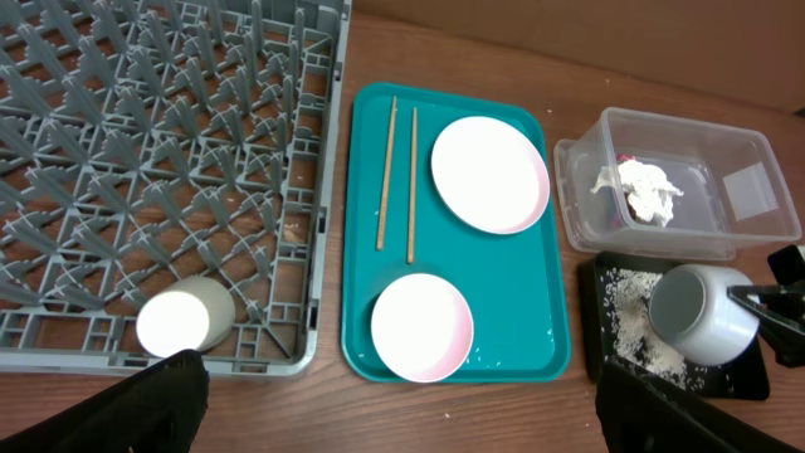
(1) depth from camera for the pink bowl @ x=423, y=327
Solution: Close to 48.1 centimetres.
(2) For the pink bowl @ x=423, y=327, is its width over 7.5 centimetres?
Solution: yes
